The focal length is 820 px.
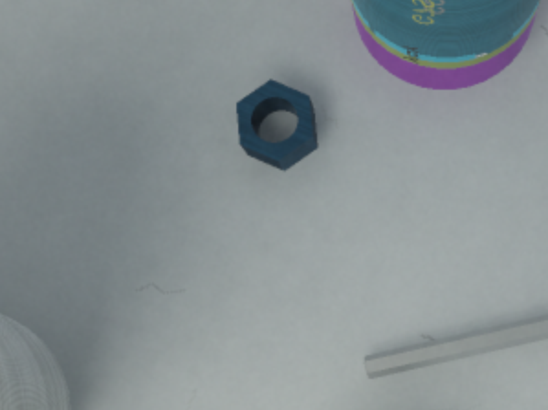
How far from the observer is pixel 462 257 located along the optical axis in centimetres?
21.5

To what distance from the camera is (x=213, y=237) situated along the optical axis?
0.229m

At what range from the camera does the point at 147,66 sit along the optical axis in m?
0.243

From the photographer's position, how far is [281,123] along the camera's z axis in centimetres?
23.3

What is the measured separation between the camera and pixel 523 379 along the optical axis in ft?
0.671

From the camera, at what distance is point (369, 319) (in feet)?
0.707

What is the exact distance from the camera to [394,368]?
207 mm

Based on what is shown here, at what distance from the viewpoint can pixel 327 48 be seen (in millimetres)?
235
